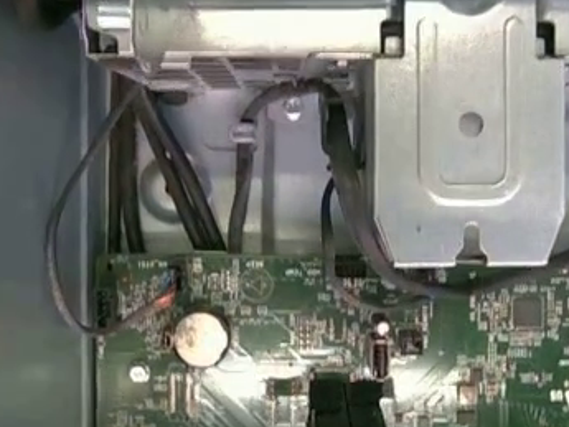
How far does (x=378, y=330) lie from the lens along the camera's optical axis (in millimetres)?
238

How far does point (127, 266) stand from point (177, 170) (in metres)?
0.040

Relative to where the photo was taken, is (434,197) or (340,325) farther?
(340,325)

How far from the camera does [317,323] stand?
0.250m

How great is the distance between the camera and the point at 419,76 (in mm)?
160

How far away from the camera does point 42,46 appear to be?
19.7 centimetres

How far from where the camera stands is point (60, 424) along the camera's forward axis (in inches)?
8.83

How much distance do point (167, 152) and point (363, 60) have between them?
0.109 m

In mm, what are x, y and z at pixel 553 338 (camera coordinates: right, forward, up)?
(102, 249, -47)

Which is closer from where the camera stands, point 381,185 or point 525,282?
point 381,185

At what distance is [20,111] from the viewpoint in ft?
0.604

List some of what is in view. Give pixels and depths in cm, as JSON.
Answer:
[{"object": "coin battery", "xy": [200, 333], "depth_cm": 24.4}]

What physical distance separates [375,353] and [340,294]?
0.025 metres

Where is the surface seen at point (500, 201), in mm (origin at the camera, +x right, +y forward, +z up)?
(54, 162, 3)

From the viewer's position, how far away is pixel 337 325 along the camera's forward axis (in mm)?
249

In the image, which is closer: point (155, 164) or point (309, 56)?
point (309, 56)

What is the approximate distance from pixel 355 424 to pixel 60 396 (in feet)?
0.414

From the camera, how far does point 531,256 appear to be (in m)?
0.164
